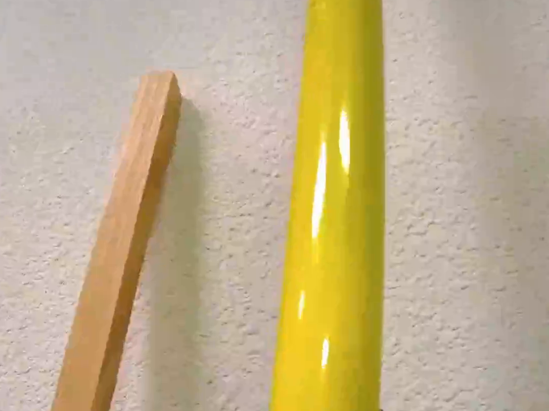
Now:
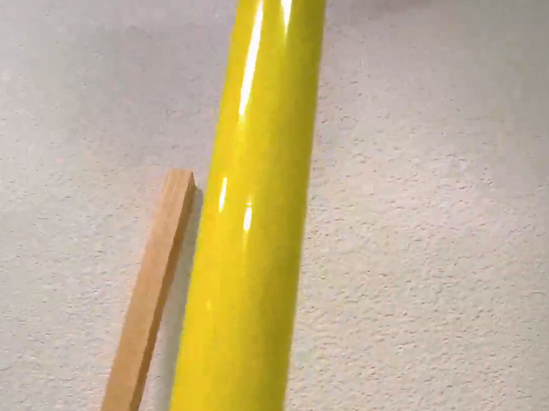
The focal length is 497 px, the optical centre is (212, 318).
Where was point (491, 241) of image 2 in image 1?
out of view
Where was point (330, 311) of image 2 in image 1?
[385, 253]
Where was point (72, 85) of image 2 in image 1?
[29, 3]
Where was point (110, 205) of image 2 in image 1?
[75, 138]
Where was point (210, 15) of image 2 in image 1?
out of view
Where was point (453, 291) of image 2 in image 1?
out of view
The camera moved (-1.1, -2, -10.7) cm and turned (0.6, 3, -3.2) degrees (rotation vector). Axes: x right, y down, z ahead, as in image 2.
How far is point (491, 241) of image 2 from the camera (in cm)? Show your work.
Match in image 1: out of view, so can't triangulate
Depth ≈ 33.9 cm
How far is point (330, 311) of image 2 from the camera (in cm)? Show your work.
Match in image 1: (385, 253)
Lens distortion: small
Without the rotation = (385, 253) rotated by (-0.6, -3, 3.2) degrees = (359, 268)
Disparity in y = 268 − 311 = -43 px
Pixels from centre = 268 − 318 = -50 px
Depth = (focal length × move down − pixels from centre × move ahead) ÷ disparity = (497 × (-2) − (-50) × (-10.7)) ÷ (-43) = (-994 − 535) ÷ (-43) = -1529 ÷ (-43) = 35.6 cm
